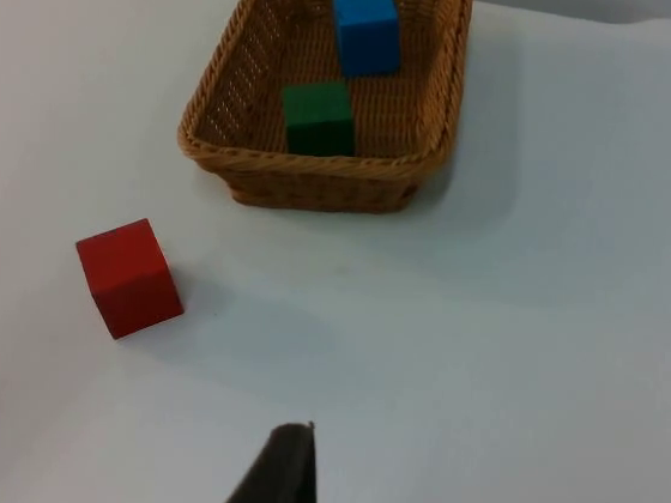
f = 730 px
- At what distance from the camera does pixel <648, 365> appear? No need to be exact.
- 444 mm
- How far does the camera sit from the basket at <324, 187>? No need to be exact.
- 517 mm
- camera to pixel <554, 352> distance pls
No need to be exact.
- 454 mm
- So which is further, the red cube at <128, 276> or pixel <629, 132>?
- Pixel <629, 132>
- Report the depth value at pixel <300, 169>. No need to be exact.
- 490 mm
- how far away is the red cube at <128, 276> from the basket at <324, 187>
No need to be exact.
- 148 mm
